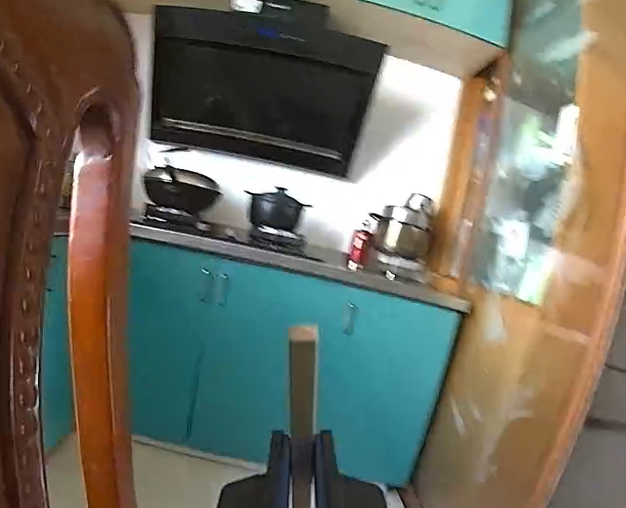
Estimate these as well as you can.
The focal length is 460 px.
The surface at column 106, row 263 lies at roughly 25.1 cm from the camera.
The surface at column 611, row 0 lies at roughly 91.0 cm from the camera.
The surface at column 501, row 469 lies at roughly 101.7 cm from the camera.
The surface at column 191, row 372 lies at roughly 147.1 cm from the camera.
